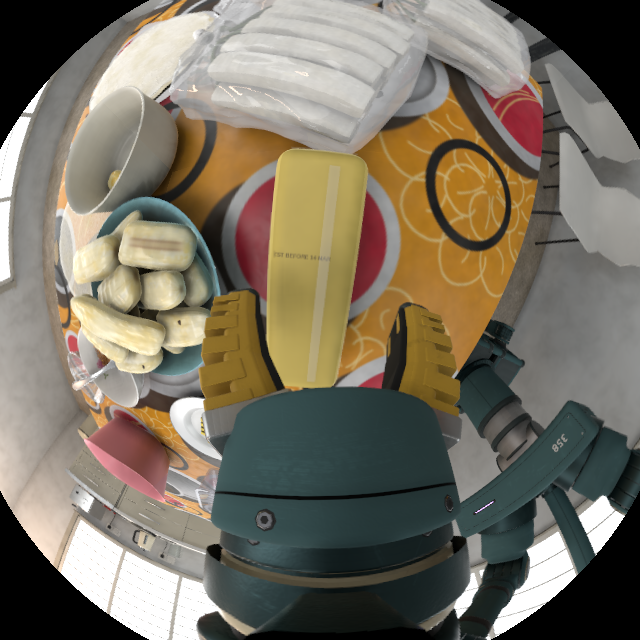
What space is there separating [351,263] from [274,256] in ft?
0.178

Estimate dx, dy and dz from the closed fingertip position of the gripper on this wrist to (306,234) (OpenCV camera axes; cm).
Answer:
(-1.4, -6.1, 2.1)

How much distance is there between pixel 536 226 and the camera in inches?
31.96

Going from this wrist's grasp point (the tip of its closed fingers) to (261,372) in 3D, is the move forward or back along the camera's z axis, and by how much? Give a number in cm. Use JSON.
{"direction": "back", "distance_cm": 4.9}

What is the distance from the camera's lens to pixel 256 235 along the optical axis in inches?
7.67

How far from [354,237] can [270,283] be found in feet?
0.225

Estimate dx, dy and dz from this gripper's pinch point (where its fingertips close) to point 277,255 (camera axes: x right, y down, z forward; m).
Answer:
(-0.034, -0.048, 0.027)

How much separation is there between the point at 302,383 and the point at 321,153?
18.4cm

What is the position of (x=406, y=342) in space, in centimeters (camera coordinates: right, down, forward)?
(3.8, 1.0, 9.0)

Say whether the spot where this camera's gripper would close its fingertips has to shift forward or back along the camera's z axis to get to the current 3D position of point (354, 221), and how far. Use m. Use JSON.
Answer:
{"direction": "forward", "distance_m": 0.019}

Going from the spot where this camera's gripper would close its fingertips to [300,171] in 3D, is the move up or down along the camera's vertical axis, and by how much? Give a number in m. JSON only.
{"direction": "up", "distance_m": 0.102}

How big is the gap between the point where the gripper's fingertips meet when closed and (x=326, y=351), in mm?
61

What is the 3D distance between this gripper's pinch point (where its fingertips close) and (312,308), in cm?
4.5

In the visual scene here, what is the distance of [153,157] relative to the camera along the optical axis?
0.374 feet

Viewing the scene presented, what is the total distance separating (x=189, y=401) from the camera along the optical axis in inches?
10.19

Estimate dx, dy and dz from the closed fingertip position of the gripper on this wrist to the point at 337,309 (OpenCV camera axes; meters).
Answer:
(0.008, -0.011, 0.043)

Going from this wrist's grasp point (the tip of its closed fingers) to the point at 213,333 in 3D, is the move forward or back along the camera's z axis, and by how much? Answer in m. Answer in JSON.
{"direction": "back", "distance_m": 0.036}

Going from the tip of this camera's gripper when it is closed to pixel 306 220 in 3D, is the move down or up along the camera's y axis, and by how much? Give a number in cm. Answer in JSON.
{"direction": "up", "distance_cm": 7.0}

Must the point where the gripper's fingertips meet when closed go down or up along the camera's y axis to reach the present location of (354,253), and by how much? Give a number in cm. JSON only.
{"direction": "up", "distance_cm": 5.0}

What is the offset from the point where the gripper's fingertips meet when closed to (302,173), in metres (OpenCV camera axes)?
(-0.017, -0.100, 0.004)
